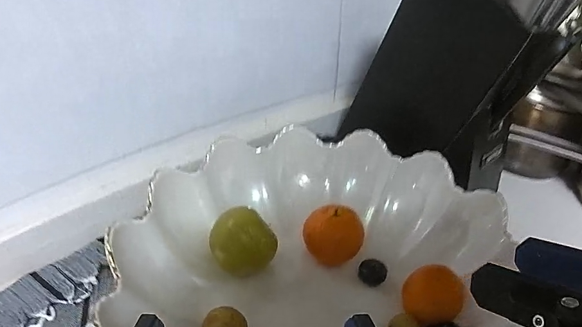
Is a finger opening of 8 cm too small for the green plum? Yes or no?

No

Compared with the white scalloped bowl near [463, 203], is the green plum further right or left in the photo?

left

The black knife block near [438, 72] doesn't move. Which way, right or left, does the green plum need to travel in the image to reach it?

right

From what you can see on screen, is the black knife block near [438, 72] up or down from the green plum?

up

